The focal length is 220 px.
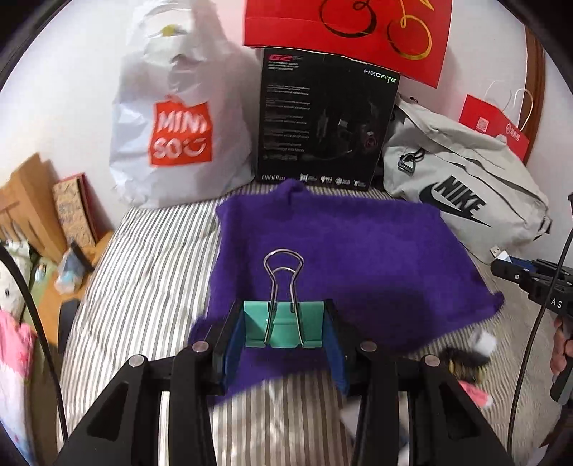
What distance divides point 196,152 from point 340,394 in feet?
1.00

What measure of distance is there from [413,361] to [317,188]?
346 millimetres

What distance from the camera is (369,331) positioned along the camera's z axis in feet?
0.65

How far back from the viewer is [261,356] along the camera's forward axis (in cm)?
17.2

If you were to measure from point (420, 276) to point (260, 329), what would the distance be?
23.8 cm

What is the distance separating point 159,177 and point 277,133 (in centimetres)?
18.5

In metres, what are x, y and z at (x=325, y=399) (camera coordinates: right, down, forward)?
(0.036, 0.130, 0.155)

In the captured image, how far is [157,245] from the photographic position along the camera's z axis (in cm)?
26.1

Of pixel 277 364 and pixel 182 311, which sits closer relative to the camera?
pixel 277 364

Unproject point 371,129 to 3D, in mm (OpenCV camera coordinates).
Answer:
(142, -193, 296)

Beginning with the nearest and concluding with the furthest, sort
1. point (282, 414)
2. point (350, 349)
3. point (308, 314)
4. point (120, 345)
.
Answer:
point (350, 349), point (308, 314), point (282, 414), point (120, 345)

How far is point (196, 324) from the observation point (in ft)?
0.47

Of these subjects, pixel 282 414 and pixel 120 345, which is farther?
pixel 120 345

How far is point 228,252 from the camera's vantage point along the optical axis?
0.22 metres

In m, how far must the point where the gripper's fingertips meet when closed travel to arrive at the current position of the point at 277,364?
0.07

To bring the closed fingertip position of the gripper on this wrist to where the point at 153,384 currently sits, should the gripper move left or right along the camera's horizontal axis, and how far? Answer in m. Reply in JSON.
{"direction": "left", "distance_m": 0.048}

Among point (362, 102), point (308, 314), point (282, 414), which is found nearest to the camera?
point (308, 314)

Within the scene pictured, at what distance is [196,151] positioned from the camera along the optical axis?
9.36 inches

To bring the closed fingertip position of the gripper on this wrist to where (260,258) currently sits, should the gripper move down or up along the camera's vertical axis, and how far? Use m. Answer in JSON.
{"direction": "up", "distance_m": 0.024}

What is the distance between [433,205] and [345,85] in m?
0.24

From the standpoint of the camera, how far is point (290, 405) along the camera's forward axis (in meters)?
0.15

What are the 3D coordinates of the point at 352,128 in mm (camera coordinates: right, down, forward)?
(108, -190, 298)

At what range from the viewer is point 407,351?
7.13 inches

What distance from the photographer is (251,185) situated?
14.46 inches

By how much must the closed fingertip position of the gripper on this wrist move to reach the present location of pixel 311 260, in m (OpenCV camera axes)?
(0.033, -0.021, 0.125)

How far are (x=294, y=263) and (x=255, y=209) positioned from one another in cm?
8.7

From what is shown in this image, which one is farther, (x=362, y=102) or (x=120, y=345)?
(x=362, y=102)
